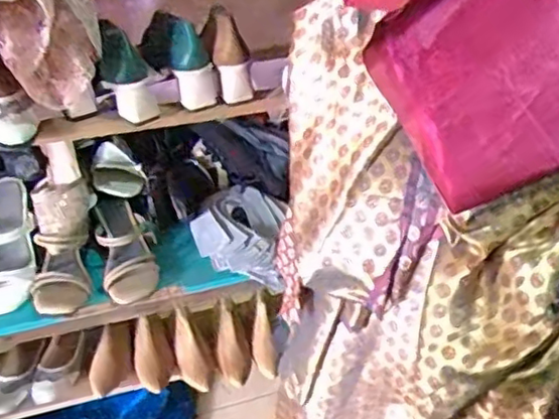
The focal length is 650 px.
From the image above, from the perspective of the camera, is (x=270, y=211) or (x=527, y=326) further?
(x=270, y=211)

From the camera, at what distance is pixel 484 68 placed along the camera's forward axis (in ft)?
2.26

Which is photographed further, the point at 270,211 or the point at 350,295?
the point at 270,211

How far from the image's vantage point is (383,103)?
2.380ft

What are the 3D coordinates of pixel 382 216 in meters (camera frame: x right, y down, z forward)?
(0.114, 0.007, 0.719)

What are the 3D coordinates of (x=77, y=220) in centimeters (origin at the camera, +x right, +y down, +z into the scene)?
(-31.5, 1.6, 100.4)

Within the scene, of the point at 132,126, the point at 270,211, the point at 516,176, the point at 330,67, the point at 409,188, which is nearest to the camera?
the point at 516,176

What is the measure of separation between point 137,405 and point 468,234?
98.6 centimetres

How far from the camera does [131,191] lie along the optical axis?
109.8cm

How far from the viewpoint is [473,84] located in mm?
685

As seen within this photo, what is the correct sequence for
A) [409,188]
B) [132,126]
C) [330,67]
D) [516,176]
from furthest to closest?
[132,126]
[330,67]
[409,188]
[516,176]

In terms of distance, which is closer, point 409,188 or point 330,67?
point 409,188

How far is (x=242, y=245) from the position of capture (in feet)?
3.33

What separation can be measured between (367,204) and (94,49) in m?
0.41

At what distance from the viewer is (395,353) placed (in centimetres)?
77.8

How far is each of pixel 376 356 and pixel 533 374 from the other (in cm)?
20.2

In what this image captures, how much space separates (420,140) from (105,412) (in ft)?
3.24

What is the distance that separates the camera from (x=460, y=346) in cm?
67.0

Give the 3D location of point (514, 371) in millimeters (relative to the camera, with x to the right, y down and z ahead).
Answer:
(237, 163, 655)

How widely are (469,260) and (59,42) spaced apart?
56.6 centimetres

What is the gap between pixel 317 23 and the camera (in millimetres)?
790

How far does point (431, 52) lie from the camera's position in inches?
28.50

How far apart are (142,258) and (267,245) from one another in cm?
19.5
